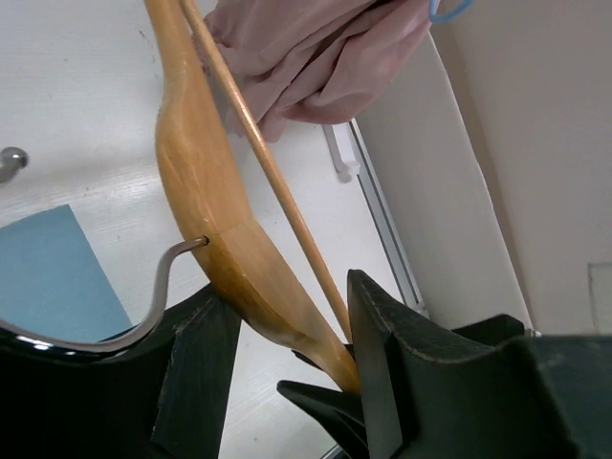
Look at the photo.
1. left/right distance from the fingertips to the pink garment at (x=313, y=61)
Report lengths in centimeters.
Right: 1.0 centimeters.
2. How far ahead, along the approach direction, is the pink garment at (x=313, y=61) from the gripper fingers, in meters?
0.220 meters.
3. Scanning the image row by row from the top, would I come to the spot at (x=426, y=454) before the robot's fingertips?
No.
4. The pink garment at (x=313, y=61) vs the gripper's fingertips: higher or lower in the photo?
Higher.
